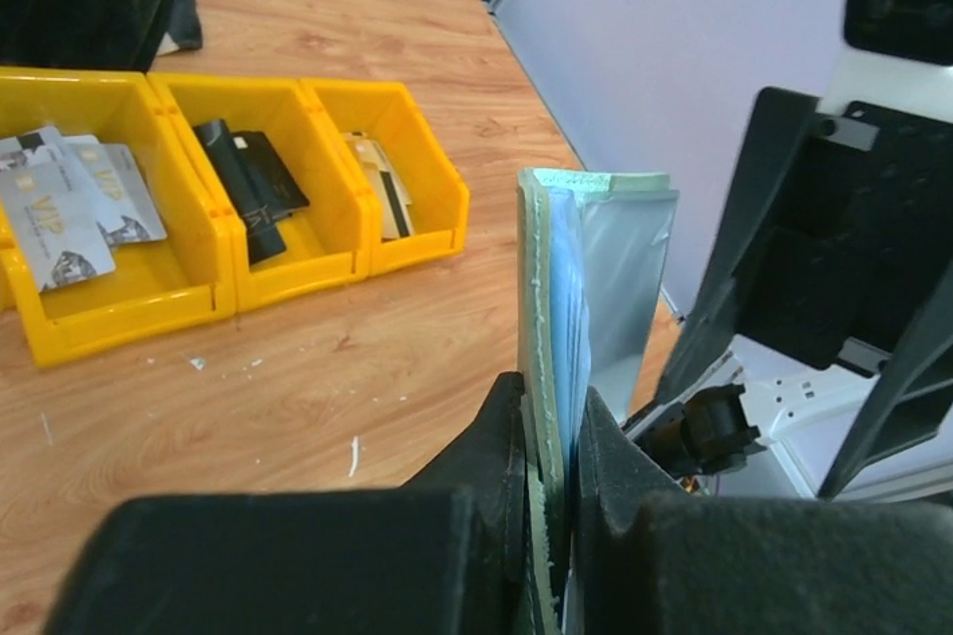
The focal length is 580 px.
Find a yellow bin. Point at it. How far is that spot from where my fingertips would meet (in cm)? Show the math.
Where the fingertips would meet: pixel (555, 390), depth ~ 14.9 cm
Yellow bin: pixel (260, 104), depth ~ 49.8 cm
Ahead = object depth - fingertip depth = 49.8 - 14.9 = 34.9 cm
Right of the fingertips ~ -25.7 cm
Down from the fingertips ~ -20.4 cm
Total distance = sqrt(ahead**2 + right**2 + down**2) = sqrt(34.9**2 + (-25.7)**2 + (-20.4)**2) = 47.9 cm
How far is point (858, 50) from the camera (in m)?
0.206
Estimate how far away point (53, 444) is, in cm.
35.2
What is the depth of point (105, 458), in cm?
36.6
